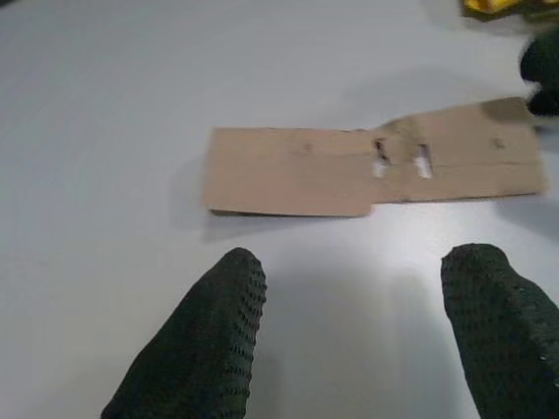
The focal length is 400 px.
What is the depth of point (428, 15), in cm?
29.0
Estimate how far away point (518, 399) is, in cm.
6.5
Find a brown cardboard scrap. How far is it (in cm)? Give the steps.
Pixel: (479, 148)
Edge pixels: (206, 180), (536, 146)
Span in the image = sqrt((536 - 206)**2 + (180 - 146)**2) = 332 px
Actual span ~ 17.0 cm
Depth = focal length * actual span / span in the image = 400 * 17.0 / 332 = 20.5 cm
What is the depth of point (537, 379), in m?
0.061
